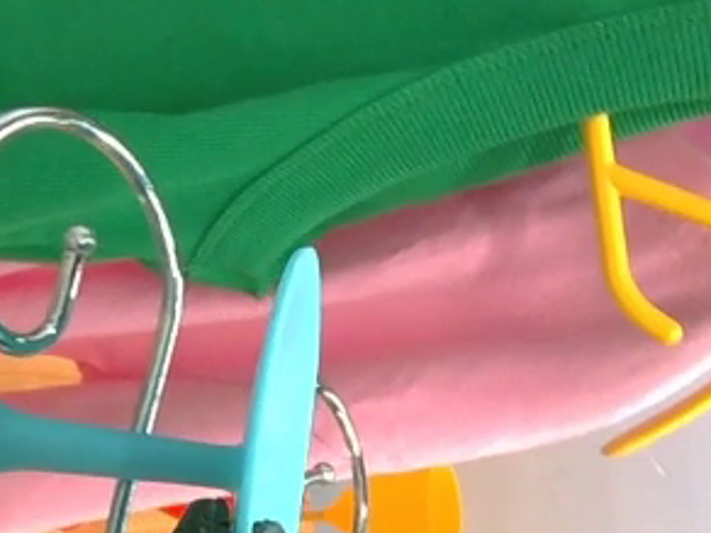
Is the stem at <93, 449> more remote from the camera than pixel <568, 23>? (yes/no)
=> no
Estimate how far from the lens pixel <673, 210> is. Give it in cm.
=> 25.2 centimetres or so.
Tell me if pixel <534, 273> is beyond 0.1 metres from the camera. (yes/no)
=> yes
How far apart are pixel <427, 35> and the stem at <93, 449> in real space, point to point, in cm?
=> They're about 16.5 centimetres apart.
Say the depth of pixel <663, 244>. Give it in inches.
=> The depth is 10.9 inches.
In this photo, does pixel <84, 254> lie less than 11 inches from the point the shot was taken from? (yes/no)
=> yes
